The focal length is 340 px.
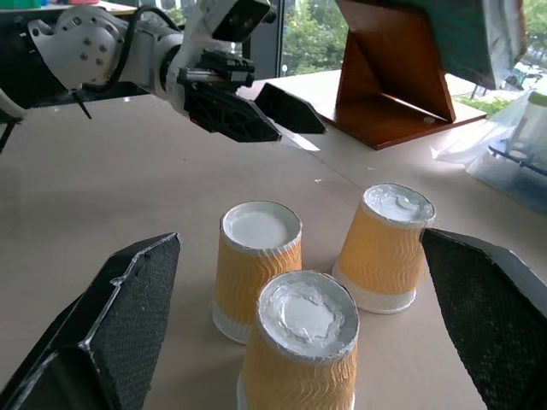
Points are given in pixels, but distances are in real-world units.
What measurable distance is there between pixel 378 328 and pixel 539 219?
275 millimetres

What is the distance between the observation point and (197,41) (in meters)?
0.275

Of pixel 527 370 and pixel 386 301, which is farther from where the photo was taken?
pixel 386 301

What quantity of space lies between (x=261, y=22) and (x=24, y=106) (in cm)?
22.5

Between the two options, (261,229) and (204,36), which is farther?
(204,36)

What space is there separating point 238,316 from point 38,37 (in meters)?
0.280

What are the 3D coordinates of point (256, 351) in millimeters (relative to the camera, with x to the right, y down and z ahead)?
(-6, 75, 171)

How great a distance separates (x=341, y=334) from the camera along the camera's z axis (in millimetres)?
165

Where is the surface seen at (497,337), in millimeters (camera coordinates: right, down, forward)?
(47, 27, 68)

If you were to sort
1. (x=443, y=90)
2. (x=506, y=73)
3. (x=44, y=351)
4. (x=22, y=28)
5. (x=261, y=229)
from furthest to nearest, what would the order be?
(x=443, y=90), (x=506, y=73), (x=22, y=28), (x=261, y=229), (x=44, y=351)

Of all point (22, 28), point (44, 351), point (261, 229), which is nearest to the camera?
point (44, 351)

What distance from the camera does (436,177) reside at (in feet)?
1.494

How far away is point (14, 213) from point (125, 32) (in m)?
0.230

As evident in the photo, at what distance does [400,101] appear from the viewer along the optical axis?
0.674m

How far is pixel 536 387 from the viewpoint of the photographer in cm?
5.9

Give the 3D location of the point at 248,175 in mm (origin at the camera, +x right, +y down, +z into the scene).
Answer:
(-27, -39, 441)

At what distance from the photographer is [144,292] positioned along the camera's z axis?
0.077 metres

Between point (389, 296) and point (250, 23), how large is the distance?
25.2 cm

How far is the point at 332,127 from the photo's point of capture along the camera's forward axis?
578mm

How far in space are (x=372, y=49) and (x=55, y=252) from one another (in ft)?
1.868

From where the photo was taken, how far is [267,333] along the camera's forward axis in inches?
6.32

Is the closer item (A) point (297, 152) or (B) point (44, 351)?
(B) point (44, 351)

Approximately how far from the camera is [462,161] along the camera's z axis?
460 millimetres
